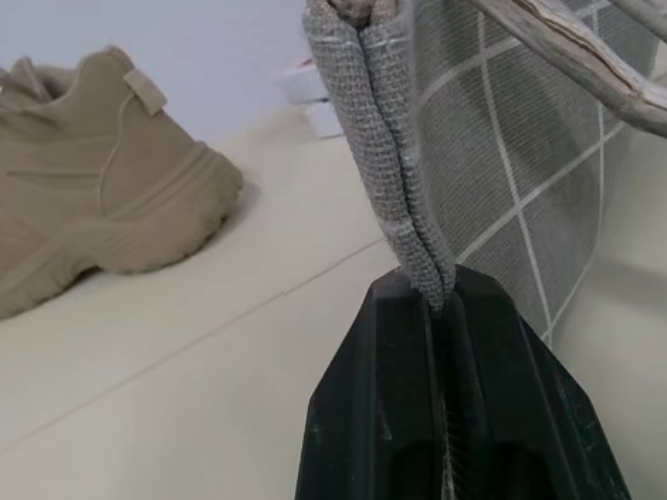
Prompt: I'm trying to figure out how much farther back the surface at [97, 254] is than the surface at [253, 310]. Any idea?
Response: roughly 0.113 metres

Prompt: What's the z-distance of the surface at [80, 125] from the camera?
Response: roughly 0.331 metres

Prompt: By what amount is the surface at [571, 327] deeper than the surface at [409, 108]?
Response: roughly 0.095 metres

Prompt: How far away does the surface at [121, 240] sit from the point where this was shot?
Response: roughly 0.362 metres

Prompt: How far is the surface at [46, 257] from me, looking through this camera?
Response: roughly 0.384 metres

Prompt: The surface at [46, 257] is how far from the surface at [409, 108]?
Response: roughly 0.373 metres

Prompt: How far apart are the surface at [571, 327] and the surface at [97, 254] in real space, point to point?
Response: roughly 0.313 metres

